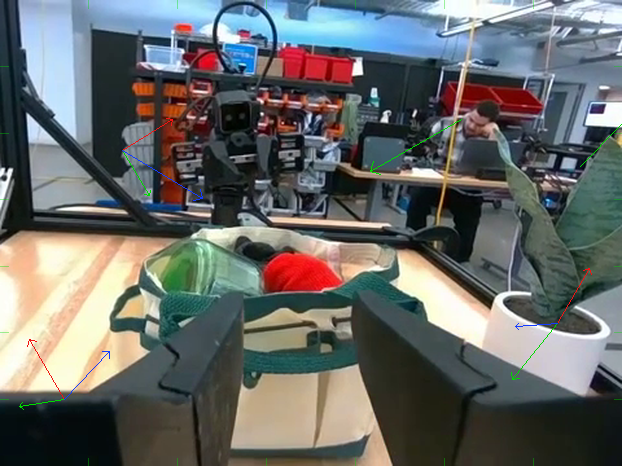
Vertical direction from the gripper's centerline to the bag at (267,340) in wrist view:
down
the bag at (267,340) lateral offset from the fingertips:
left: 4 mm
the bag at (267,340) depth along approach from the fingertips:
122 mm
